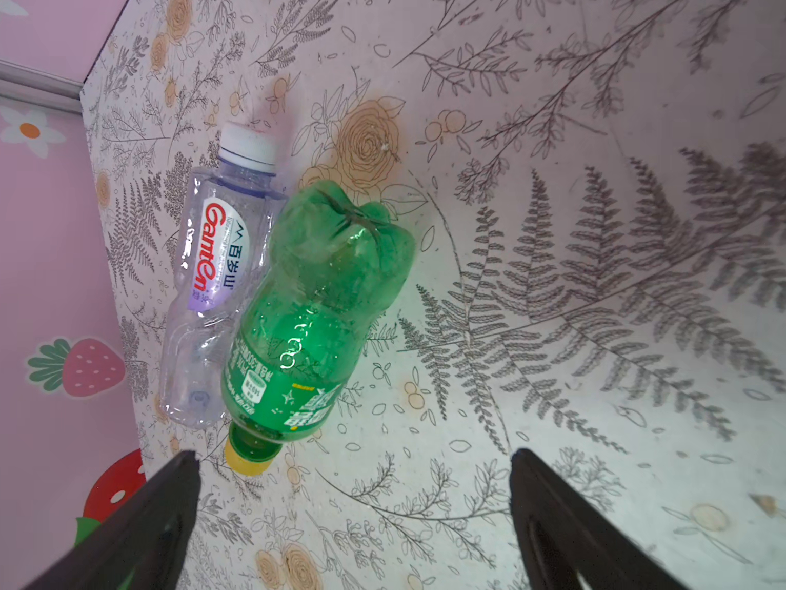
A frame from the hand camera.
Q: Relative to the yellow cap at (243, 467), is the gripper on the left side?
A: Nope.
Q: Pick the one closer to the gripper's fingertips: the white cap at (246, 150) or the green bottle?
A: The green bottle.
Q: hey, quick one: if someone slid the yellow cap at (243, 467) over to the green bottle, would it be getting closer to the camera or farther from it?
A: Closer.
